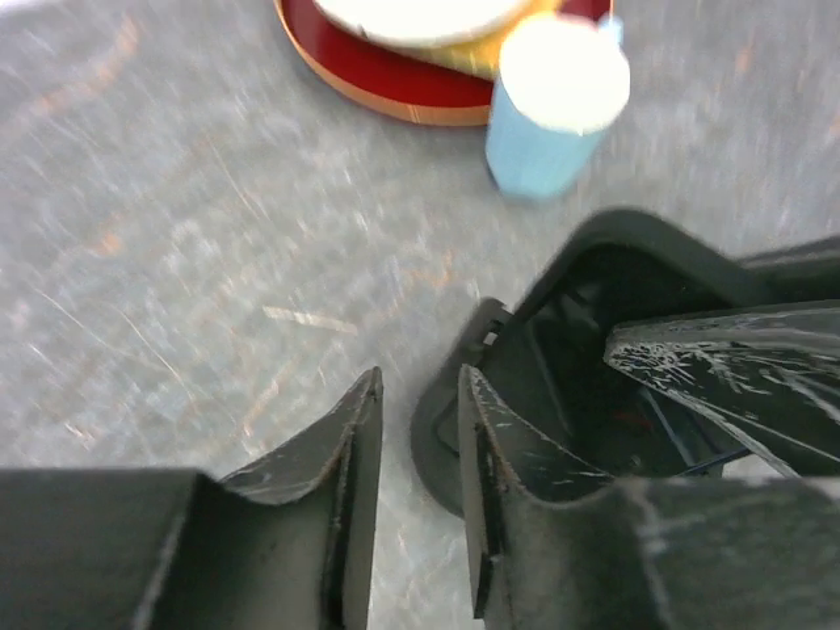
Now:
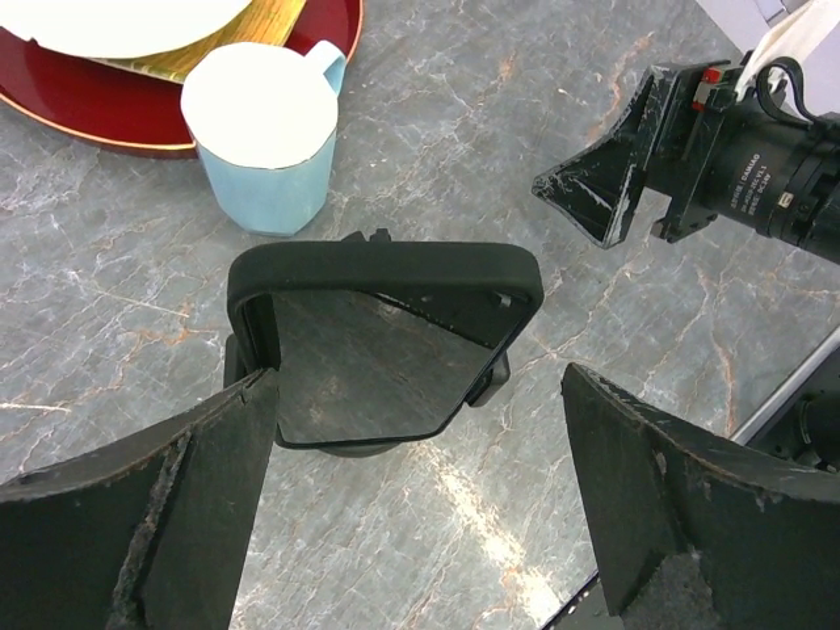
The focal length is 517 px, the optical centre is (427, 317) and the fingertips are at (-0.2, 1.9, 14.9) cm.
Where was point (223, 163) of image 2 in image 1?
[534, 126]
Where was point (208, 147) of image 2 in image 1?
[523, 112]
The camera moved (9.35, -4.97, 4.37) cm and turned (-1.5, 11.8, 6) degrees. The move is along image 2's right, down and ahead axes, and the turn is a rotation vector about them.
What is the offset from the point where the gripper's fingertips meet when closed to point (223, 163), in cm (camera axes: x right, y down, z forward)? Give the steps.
In image 1: (534, 126)
Lens distortion: small
Without the rotation = (534, 126) rotated by (1.5, -11.8, -6) degrees = (406, 109)
Disparity in x = 406 − 223 = 183 px
Pixels from centre = 406 − 427 = -21 px
Depth = (focal length × move right − pixels from centre × move ahead) / disparity = (517 × 9.35 − (-21) × 4.37) / 183 = (4833.95 − (-91.77)) / 183 = 4925.72 / 183 = 26.9 cm
Right of the camera = (x − centre x) × depth / focal length = (223 − 427) × 26.9 / 517 = -10.6 cm
Down from the camera = (y − centre y) × depth / focal length = (163 − 317) × 26.9 / 517 = -8.0 cm
Offset = (right, down, depth) − fingertips = (-10.6, -8.0, 26.9) − (-0.2, 1.9, 14.9) = (-10.4, -9.9, 12.0) cm
Would closing now pinch that exact spot? no
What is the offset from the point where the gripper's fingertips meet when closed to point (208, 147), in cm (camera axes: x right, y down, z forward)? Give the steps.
In image 1: (523, 112)
Lens distortion: small
Without the rotation = (523, 112) rotated by (1.5, -11.8, -6) degrees = (394, 95)
Disparity in x = 394 − 208 = 186 px
Pixels from centre = 394 − 427 = -33 px
Depth = (focal length × move right − pixels from centre × move ahead) / disparity = (517 × 9.35 − (-33) × 4.37) / 186 = (4833.95 − (-144.21)) / 186 = 4978.16 / 186 = 26.8 cm
Right of the camera ≈ -11.5 cm
Down from the camera ≈ -8.9 cm
Offset = (right, down, depth) − fingertips = (-11.5, -8.9, 26.8) − (-0.2, 1.9, 14.9) = (-11.3, -10.8, 11.9) cm
Would closing now pinch that exact spot? no
